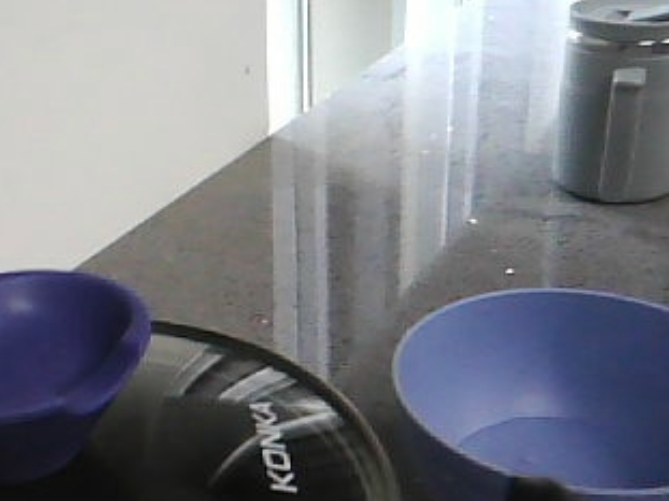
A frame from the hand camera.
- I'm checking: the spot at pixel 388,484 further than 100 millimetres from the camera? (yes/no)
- Yes.
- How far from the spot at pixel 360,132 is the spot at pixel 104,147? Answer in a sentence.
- Going straight from the spot at pixel 104,147 to the spot at pixel 360,132 covers 269 millimetres.
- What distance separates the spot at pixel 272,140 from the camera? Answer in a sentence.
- The distance between the lens and the spot at pixel 272,140 is 858 millimetres.
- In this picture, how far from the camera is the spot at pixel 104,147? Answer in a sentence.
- The spot at pixel 104,147 has a depth from the camera of 668 millimetres.
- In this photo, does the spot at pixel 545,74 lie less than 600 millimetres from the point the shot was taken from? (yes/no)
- No.
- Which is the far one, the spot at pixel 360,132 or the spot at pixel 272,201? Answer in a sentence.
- In terms of distance to the camera, between the spot at pixel 360,132 and the spot at pixel 272,201 the larger belongs to the spot at pixel 360,132.
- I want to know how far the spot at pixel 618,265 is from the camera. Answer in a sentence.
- The spot at pixel 618,265 has a depth from the camera of 666 millimetres.
